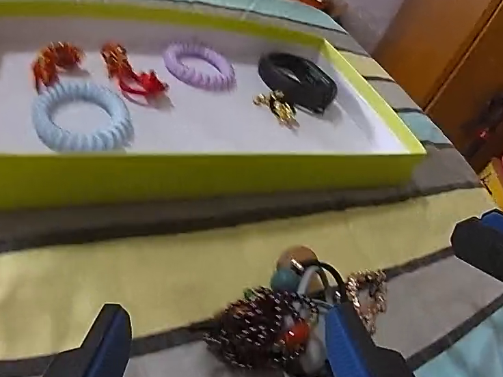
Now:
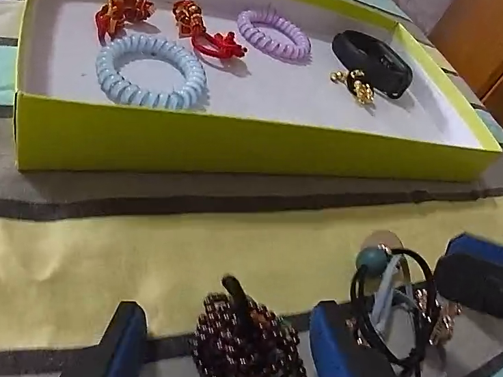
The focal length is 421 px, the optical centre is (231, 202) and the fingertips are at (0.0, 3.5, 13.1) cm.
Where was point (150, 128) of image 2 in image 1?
[79, 169]
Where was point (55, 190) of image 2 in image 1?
[2, 228]
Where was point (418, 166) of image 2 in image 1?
[341, 176]
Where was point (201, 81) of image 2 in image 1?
[126, 121]
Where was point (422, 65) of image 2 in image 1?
[347, 78]
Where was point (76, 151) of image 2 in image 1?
[15, 194]
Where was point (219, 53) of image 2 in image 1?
[143, 91]
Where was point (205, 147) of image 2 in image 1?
[131, 180]
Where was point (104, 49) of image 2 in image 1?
[39, 98]
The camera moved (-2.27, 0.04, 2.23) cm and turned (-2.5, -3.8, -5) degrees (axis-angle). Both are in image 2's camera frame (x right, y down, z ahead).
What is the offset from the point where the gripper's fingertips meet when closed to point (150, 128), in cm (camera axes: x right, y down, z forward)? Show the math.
Match in image 1: (79, 169)
Lens distortion: too large to triangulate
Estimated depth ≈ 13.9 cm
Right of the camera = (x - centre x) × depth / focal length = (150 - 231) × 13.9 / 421 = -2.7 cm
Down from the camera = (y - centre y) × depth / focal length = (128 - 202) × 13.9 / 421 = -2.4 cm
Offset = (right, down, depth) - fingertips = (-2.7, -2.4, 13.9) - (0.0, 3.5, 13.1) = (-2.7, -5.9, 0.8) cm
Between the fingers? no
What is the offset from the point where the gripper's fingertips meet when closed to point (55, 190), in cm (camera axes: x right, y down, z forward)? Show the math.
Match in image 1: (2, 228)
Lens distortion: too large to triangulate
Estimated depth ≈ 13.9 cm
Right of the camera ≈ -6.2 cm
Down from the camera ≈ -0.4 cm
Offset = (right, down, depth) - fingertips = (-6.2, -0.4, 13.9) - (0.0, 3.5, 13.1) = (-6.2, -3.9, 0.8) cm
Between the fingers? no
